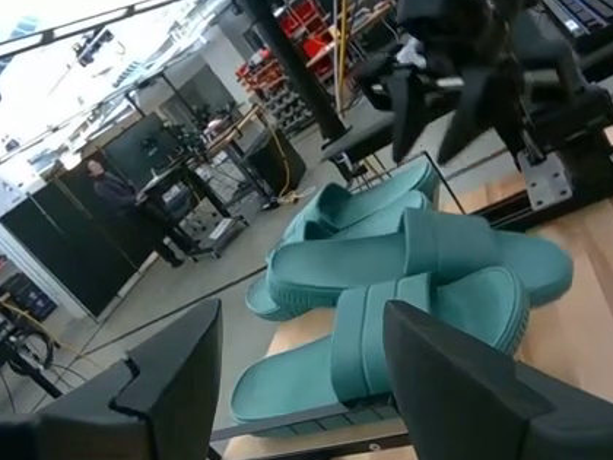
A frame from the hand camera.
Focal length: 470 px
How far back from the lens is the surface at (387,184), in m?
Approx. 0.62m.
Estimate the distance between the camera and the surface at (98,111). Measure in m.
Approx. 4.99m.
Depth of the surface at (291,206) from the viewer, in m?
Approx. 4.54m.
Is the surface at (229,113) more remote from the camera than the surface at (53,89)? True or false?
True.
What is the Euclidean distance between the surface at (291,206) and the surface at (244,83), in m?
Approx. 1.77m.
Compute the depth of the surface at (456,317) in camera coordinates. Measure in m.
Approx. 0.35m.
